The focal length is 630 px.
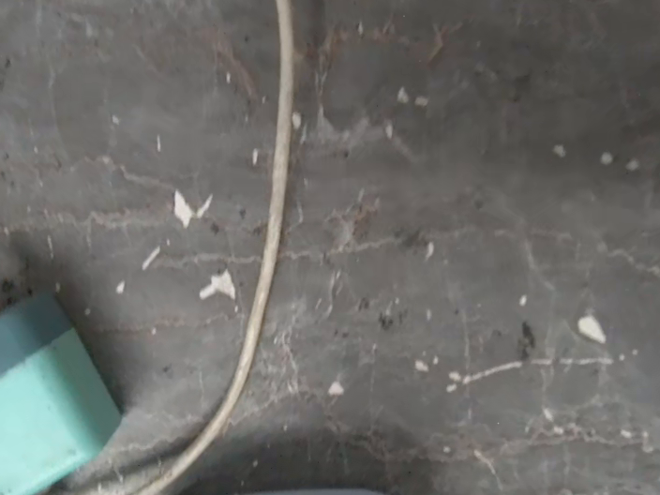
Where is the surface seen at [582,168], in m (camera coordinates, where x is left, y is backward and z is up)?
(-0.072, -0.188, 0.021)

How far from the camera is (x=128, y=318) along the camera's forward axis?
0.191m

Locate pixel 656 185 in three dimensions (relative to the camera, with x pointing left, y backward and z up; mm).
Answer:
(-93, -188, 17)

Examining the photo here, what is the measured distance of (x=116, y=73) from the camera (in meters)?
0.184

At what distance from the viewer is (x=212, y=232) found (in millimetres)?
188

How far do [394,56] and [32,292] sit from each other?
0.129m

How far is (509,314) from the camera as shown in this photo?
0.192 metres

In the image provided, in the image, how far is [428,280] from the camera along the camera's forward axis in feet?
0.625

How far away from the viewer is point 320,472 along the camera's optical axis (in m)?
0.196

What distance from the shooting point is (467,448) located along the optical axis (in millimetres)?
196

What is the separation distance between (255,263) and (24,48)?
91 millimetres

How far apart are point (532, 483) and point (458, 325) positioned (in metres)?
0.051

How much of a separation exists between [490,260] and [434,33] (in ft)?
0.209

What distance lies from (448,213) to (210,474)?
0.345 feet

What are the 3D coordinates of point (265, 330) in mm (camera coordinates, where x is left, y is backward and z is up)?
(20, -192, -24)

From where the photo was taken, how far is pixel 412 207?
7.41 inches

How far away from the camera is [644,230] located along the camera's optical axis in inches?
7.46

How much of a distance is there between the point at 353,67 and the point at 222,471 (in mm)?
122
